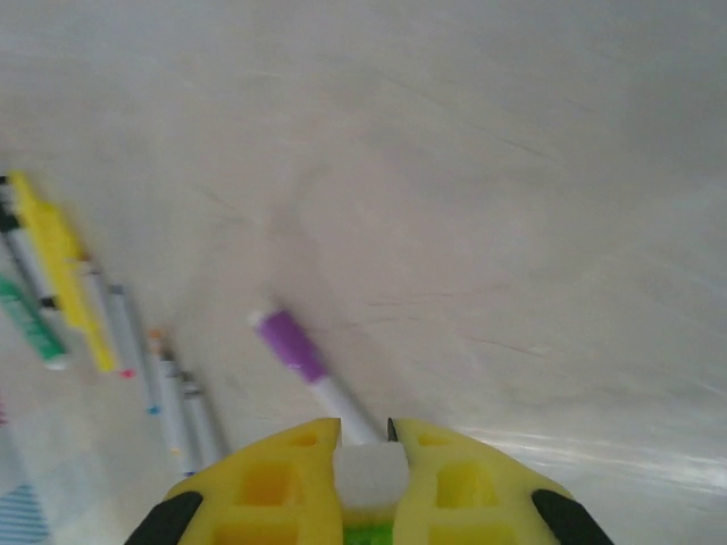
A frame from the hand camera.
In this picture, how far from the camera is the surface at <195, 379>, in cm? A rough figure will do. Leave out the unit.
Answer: 26
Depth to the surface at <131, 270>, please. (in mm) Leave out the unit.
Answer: 271
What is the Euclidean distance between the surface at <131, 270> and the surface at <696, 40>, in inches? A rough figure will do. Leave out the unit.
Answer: 11
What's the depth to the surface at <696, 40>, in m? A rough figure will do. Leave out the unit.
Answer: 0.10
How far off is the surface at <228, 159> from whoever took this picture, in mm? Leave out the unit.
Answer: 195
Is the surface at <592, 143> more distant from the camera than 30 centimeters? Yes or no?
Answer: No
